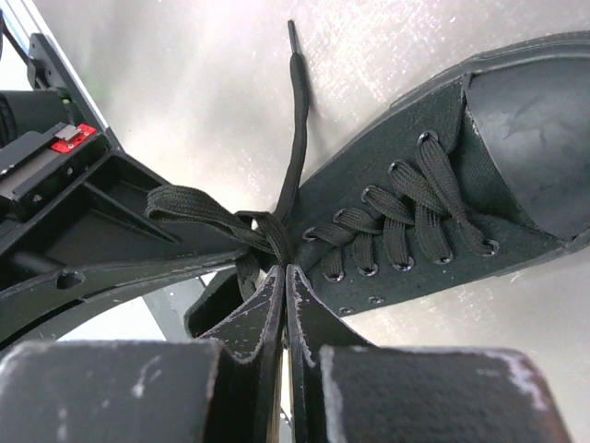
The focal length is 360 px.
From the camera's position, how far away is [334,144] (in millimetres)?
213

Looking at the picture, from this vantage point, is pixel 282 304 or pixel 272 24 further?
pixel 272 24

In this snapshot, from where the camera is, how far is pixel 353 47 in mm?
190

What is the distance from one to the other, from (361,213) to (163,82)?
0.226 m

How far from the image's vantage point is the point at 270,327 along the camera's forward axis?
86 millimetres

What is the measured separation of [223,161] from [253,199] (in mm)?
39

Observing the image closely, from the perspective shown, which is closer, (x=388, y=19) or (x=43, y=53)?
(x=388, y=19)

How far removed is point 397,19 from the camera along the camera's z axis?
17.3 centimetres

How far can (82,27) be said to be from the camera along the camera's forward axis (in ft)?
1.145

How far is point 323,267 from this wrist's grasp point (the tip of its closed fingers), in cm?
2.4

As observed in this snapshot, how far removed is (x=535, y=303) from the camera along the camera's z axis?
0.559 feet

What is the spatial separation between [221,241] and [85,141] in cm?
7.3

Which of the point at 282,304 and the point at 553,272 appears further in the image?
the point at 553,272

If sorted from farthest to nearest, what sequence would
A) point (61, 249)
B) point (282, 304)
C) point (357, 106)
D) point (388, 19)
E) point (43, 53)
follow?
point (43, 53), point (357, 106), point (388, 19), point (61, 249), point (282, 304)

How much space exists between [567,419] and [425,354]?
204 mm

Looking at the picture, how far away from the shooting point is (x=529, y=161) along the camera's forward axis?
0.390 feet

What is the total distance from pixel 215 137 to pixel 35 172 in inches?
5.82

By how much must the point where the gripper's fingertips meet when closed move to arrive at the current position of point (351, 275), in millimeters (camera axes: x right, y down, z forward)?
(30, 3, 18)

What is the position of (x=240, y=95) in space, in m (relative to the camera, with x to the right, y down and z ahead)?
(-0.038, -0.089, 0.248)

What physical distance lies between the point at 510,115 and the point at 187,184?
0.832 feet

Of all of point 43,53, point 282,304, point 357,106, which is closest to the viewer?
point 282,304

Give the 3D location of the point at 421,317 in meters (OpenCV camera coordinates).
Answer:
(0.074, 0.054, 0.210)

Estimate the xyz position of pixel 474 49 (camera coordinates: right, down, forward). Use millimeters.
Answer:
(79, -77, 157)

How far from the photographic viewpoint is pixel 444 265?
0.147 metres

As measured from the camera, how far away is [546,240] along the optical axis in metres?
0.125

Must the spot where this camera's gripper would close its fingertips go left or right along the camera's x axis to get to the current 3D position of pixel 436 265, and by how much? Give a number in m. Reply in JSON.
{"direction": "right", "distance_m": 0.062}

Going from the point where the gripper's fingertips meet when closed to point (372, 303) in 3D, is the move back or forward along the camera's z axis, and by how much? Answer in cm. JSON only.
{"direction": "forward", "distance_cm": 2.9}
